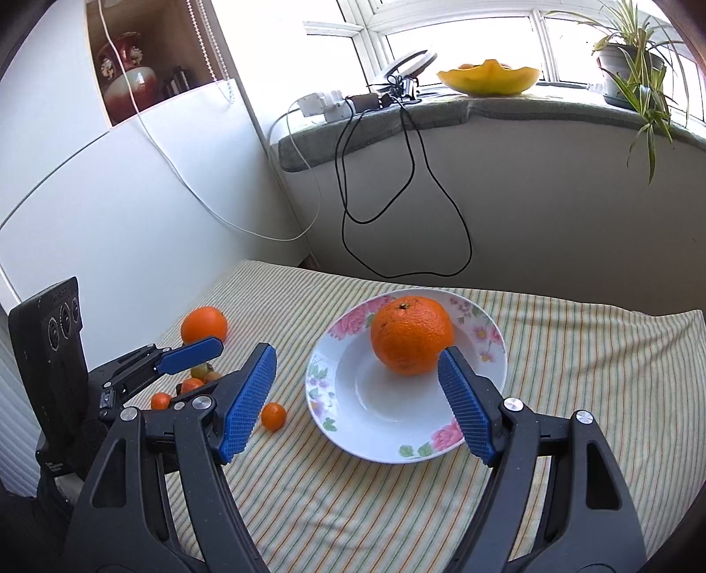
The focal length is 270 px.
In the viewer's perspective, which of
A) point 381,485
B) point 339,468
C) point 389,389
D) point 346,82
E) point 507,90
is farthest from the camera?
point 346,82

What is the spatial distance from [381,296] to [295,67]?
689 mm

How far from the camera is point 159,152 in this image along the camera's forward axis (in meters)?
0.370

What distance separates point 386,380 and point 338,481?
105mm

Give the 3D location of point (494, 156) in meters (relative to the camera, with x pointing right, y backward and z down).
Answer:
(0.212, -0.343, -0.185)

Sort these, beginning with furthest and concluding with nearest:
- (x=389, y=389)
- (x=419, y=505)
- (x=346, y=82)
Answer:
(x=346, y=82) → (x=389, y=389) → (x=419, y=505)

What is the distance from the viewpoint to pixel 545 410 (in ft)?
0.541

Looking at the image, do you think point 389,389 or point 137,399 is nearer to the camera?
point 389,389

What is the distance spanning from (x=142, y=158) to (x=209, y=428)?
517mm

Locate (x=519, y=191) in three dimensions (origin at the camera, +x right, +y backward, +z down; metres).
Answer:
(0.259, -0.357, -0.137)

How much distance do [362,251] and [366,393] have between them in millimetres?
422

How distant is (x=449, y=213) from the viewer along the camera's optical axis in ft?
1.486

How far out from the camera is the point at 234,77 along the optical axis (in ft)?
1.475

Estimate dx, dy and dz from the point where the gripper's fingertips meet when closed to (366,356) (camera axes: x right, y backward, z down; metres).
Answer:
(0.010, -0.137, 0.042)

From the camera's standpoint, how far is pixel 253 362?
0.311 ft

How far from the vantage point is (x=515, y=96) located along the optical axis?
29.5 centimetres

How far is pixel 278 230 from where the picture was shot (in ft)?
2.131

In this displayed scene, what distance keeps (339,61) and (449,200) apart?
81.4 cm

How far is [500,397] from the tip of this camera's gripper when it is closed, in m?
0.072

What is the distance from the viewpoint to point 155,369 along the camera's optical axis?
0.530ft

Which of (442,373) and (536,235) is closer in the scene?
(442,373)

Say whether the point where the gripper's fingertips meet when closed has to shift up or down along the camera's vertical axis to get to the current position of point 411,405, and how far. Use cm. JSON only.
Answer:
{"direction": "down", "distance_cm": 7.3}

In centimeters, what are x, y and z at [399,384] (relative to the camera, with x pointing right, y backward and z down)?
(4.1, -23.4, 9.7)

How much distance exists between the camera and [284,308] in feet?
1.233

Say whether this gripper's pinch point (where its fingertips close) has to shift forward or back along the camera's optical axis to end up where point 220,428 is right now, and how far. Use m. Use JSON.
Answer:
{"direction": "back", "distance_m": 0.067}

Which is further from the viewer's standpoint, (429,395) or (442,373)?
(429,395)

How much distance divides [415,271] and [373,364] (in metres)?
0.353
